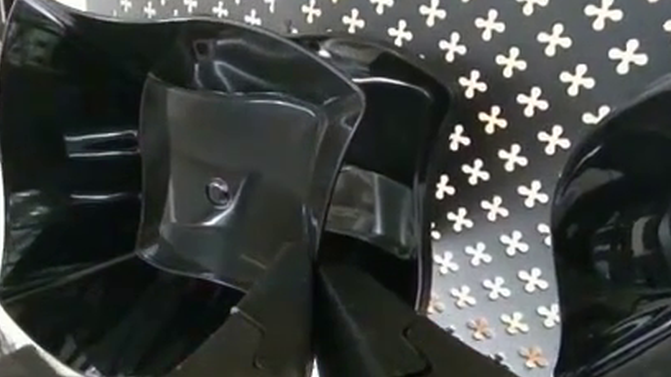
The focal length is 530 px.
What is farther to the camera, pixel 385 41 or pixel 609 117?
pixel 385 41

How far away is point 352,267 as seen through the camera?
0.09 meters

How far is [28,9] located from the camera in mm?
138

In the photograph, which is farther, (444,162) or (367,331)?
(444,162)

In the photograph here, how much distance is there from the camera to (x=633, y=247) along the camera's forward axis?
4.79 inches

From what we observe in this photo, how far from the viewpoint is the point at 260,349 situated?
0.208 ft

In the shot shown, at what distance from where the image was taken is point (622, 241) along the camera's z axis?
4.78 inches

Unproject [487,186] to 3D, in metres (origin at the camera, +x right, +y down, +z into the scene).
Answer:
(0.042, -0.001, 0.155)

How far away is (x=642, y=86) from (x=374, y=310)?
0.09 metres

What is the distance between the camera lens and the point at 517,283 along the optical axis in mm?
160

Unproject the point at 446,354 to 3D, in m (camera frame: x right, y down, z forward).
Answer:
(0.013, 0.020, 0.066)

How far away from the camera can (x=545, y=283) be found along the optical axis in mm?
155

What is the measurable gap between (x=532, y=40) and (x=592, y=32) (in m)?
0.01

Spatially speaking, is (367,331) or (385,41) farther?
(385,41)

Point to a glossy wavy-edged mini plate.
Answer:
(176, 193)

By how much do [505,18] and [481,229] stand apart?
59mm

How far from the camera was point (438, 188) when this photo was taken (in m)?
0.16
